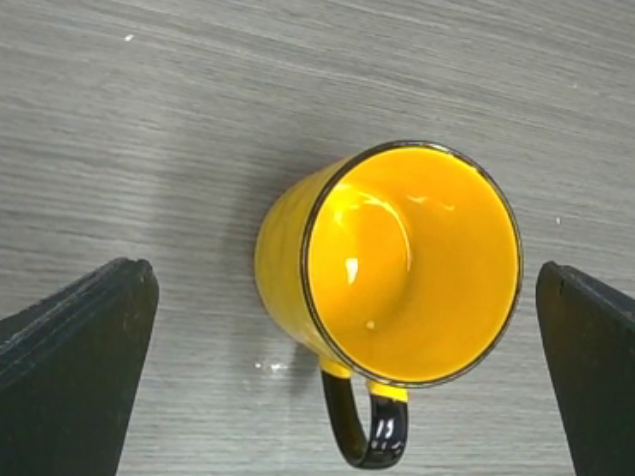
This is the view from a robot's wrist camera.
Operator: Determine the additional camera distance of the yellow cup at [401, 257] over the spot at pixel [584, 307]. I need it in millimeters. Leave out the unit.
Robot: 197
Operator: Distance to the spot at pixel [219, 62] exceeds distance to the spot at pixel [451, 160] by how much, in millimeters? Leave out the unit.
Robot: 61
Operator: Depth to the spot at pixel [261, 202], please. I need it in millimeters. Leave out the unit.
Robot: 307
